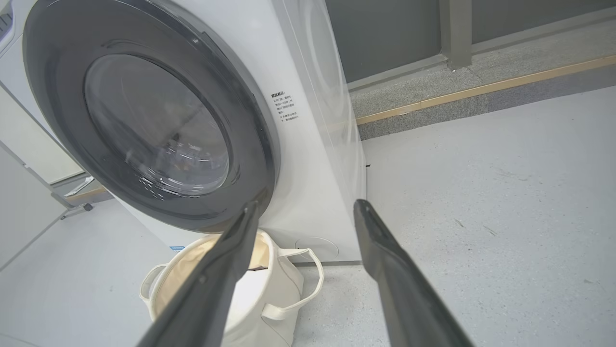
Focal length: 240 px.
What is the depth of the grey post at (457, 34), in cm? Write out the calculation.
Actual span: about 11.8 cm
Opposite edges: (441, 34), (471, 34)
Span in the image = 471 - 441 = 30 px
Depth = focal length * actual span / span in the image = 240 * 11.8 / 30 = 94.4 cm
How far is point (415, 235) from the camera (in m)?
0.634
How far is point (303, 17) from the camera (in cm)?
40.7
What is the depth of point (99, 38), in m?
0.326
